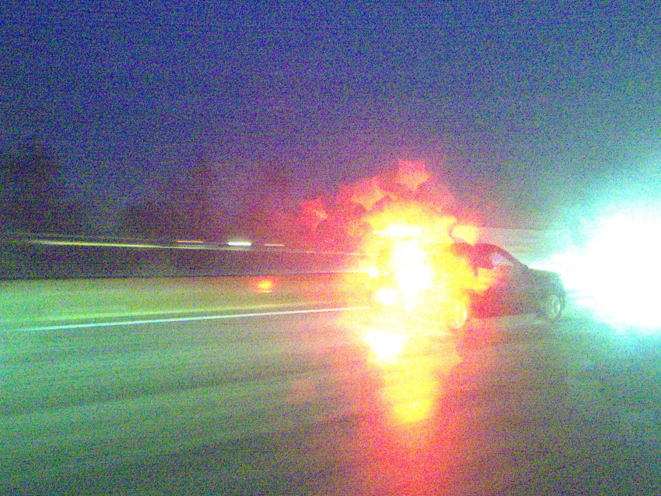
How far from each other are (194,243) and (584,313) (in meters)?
44.7

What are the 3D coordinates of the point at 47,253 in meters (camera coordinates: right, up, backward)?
(-25.03, -0.47, -38.92)

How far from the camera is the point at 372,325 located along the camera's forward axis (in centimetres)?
694

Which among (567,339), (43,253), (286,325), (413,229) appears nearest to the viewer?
(567,339)

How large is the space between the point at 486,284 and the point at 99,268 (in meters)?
9.30

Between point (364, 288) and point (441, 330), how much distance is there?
1.79 meters

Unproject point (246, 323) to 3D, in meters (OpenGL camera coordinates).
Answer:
(-1.56, -1.35, -8.01)

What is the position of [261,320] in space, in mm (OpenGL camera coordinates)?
(-1261, -1287, -7919)

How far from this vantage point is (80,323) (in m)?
8.27

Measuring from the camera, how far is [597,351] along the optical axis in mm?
6010

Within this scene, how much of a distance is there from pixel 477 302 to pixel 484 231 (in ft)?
83.7

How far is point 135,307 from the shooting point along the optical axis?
9.73 meters

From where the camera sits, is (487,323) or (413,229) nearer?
(487,323)

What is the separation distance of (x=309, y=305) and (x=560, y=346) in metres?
3.87

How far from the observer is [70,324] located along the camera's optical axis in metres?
8.09

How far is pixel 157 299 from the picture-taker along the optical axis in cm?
999

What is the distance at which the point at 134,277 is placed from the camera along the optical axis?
32.5 ft

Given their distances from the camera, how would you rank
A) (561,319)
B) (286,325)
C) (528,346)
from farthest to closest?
(561,319) > (286,325) > (528,346)

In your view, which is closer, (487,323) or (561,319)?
(487,323)

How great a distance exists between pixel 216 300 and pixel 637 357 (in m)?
8.60

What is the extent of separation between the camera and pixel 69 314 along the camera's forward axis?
30.0 feet

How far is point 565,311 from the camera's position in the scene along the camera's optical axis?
973 centimetres
